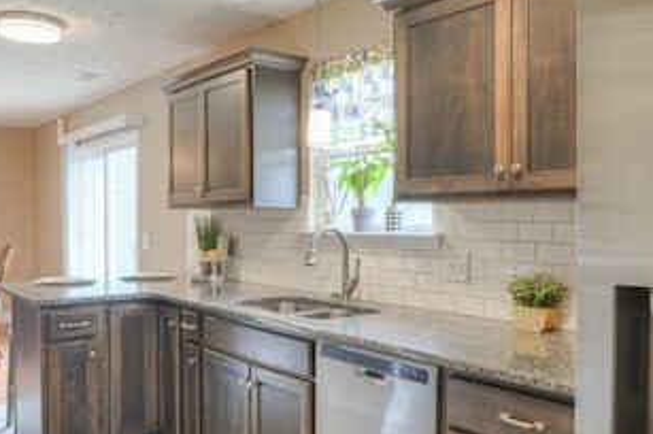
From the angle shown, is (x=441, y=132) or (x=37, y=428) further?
(x=37, y=428)

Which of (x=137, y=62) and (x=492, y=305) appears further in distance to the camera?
(x=137, y=62)

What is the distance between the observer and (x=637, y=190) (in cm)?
138

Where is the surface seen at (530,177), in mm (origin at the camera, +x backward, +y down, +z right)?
(-2097, -125, 652)

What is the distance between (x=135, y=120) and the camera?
18.7 ft

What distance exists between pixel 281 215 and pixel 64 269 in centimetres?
434

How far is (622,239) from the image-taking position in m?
1.40

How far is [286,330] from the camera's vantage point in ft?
8.71

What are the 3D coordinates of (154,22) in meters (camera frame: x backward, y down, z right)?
(-4.08, -1.16, -1.02)

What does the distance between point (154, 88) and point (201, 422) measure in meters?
3.07

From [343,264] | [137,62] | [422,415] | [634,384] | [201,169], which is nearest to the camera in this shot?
[634,384]

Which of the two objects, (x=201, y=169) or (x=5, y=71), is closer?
(x=201, y=169)

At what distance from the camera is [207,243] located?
4.44 meters

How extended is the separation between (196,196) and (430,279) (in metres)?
1.73

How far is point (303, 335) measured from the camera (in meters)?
2.56

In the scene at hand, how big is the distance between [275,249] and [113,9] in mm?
1625

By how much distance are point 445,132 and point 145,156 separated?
373 centimetres

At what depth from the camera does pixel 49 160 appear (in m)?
8.08

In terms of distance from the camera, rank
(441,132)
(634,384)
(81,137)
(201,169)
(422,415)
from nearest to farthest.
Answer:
(634,384) → (422,415) → (441,132) → (201,169) → (81,137)

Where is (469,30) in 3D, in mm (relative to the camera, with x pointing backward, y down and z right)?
(-2327, -652, 503)

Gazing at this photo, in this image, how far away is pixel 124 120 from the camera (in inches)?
229

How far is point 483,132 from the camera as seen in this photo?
226cm

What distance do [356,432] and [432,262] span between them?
2.97ft
